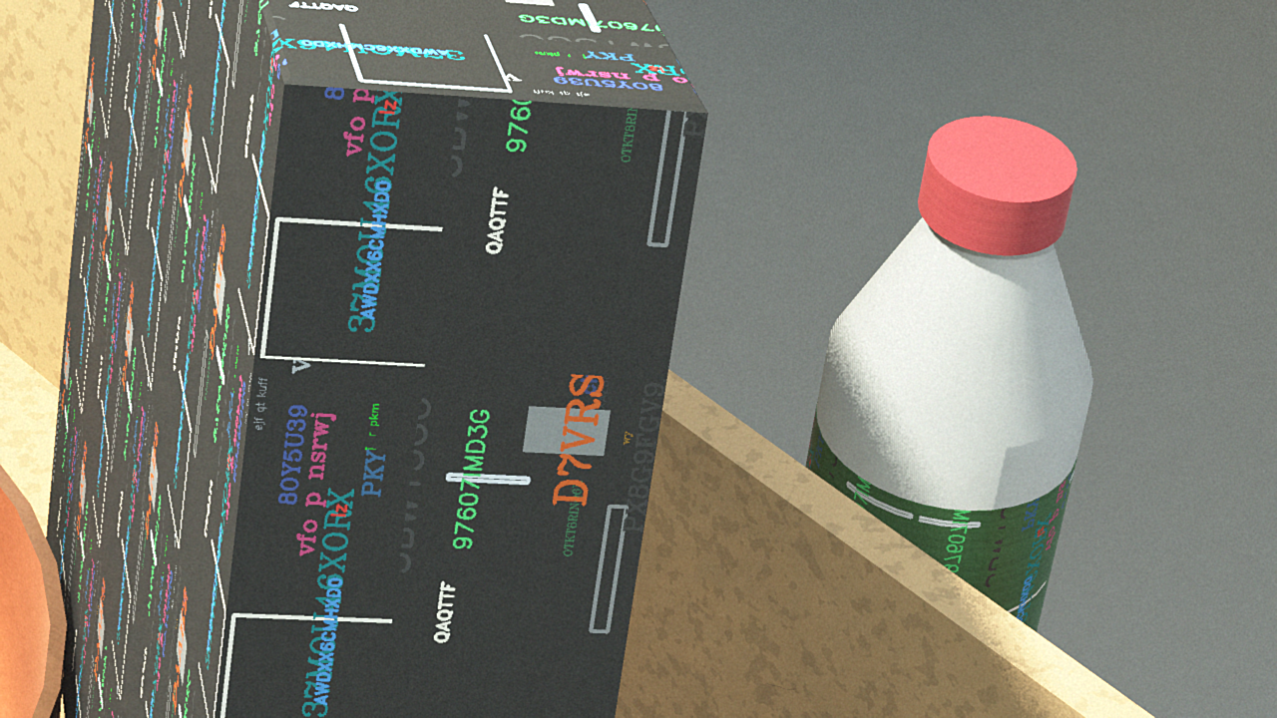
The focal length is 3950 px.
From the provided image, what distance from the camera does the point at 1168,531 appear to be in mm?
2422

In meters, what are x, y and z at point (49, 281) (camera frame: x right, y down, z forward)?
(-0.141, -0.019, 0.946)

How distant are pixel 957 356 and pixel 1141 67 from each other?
6.836 ft

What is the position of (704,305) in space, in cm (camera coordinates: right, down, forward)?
(4.3, -3.4, 255.3)

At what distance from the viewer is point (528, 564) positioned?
0.516 meters

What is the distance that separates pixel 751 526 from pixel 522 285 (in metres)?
0.289

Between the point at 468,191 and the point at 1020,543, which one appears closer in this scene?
the point at 468,191

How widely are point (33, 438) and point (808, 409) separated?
155.3 cm

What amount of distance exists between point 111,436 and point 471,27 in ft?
0.626

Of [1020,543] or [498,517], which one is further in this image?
[1020,543]

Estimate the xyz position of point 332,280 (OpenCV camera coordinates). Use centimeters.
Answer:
(-3.8, -1.0, 49.5)

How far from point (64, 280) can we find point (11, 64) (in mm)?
54

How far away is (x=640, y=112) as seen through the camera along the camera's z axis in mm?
493

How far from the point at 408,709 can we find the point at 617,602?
0.031 m

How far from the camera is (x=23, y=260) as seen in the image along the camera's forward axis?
0.951m

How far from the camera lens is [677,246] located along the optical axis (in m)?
0.502

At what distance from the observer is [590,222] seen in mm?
498

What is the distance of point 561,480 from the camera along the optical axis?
0.512 meters

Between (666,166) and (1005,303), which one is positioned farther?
(1005,303)

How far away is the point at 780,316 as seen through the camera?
2552 mm

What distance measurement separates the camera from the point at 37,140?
36.47 inches
